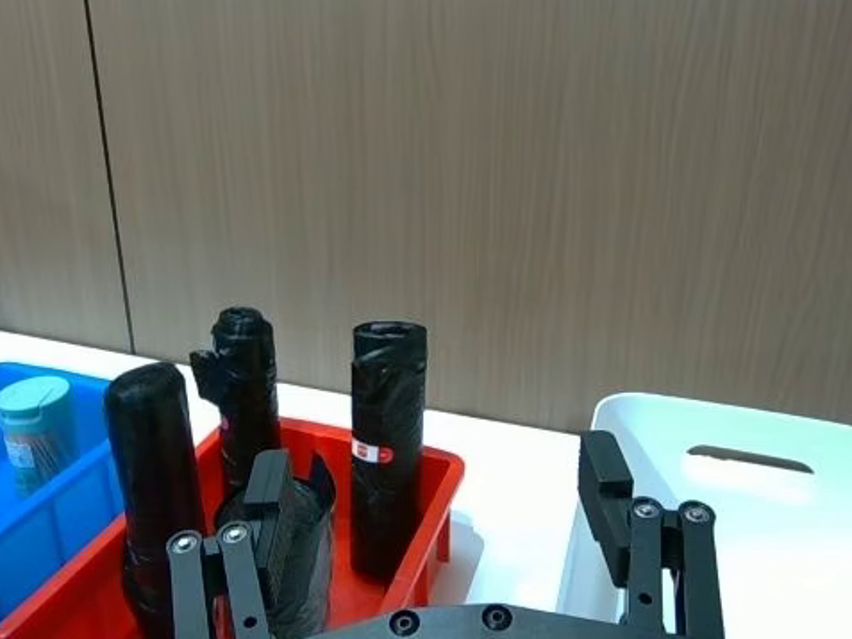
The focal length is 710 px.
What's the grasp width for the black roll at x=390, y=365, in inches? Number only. 1.6
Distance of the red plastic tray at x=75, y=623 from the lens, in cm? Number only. 36.2
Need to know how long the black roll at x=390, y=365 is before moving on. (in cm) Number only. 16.4
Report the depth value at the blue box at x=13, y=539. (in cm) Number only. 39.8
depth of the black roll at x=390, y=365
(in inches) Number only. 16.1
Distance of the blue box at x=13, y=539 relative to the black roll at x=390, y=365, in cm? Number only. 23.7
